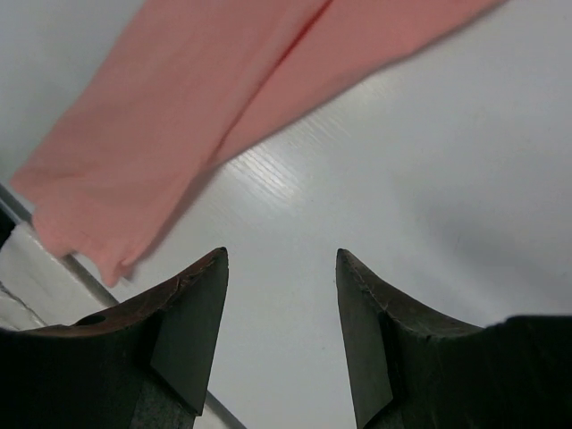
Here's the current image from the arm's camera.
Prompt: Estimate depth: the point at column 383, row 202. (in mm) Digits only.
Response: 292

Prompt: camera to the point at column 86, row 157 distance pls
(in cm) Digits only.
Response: 37

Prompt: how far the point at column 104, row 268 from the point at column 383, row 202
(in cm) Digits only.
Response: 30

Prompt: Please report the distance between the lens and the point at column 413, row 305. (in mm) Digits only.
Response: 87

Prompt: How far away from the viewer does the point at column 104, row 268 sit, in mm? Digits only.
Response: 373

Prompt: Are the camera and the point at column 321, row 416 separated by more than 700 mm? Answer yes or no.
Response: no

